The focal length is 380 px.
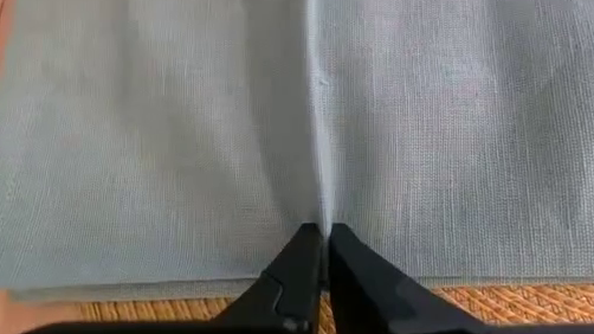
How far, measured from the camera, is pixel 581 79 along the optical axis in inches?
4.89

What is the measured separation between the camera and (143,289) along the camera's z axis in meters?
0.115

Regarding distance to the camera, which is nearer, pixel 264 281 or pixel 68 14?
pixel 264 281

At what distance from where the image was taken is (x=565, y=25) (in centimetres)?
13.0

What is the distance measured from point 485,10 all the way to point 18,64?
0.166 m

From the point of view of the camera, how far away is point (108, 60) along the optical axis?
0.436ft

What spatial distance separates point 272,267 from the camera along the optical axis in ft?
0.252

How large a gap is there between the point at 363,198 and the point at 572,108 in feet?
0.238

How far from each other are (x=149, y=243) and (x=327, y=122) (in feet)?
0.224

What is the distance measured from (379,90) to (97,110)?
96mm

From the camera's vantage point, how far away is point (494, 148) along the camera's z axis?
0.402ft

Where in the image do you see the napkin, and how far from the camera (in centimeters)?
(316, 205), 11.8 centimeters

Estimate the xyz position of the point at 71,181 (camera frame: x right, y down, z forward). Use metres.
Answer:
(-0.074, 0.005, 0.123)

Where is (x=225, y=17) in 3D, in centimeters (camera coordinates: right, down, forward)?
(-2.6, -5.4, 13.7)

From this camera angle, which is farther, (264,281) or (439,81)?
(439,81)

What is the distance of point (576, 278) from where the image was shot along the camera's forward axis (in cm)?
11.1

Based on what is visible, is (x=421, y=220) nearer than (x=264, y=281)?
No

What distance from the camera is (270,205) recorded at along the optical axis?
0.392 ft
